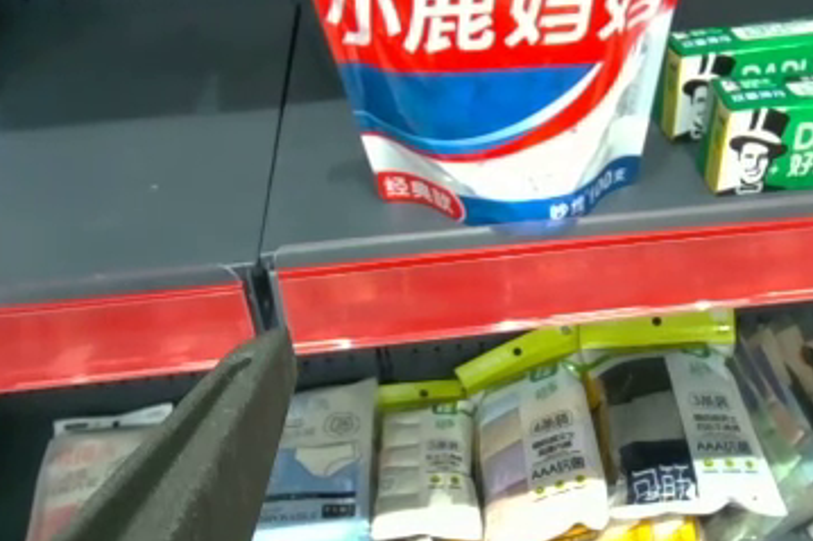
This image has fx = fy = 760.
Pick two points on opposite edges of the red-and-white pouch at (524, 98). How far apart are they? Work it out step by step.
Actual span ≈ 12.4 cm
Endpoints: (347, 98), (651, 98)
Span in pixels = 651 - 347 = 304 px
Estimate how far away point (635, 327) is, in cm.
74.9
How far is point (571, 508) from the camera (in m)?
0.644
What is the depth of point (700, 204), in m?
0.342
